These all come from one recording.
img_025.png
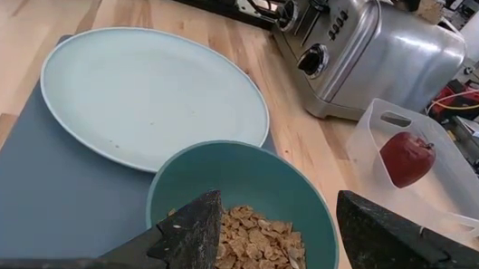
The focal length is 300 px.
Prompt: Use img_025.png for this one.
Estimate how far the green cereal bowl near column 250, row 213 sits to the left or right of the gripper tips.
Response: Left by 0.6 inches.

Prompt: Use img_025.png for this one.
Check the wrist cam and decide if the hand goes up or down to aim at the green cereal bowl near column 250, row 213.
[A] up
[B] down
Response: [B]

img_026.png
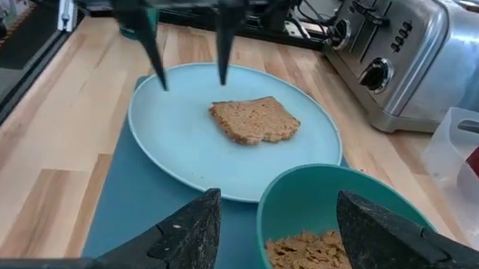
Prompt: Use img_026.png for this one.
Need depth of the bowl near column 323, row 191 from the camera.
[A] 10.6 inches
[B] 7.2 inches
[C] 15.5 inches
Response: [A]

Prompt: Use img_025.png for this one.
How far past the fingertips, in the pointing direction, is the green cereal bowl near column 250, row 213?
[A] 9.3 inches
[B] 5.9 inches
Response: [B]

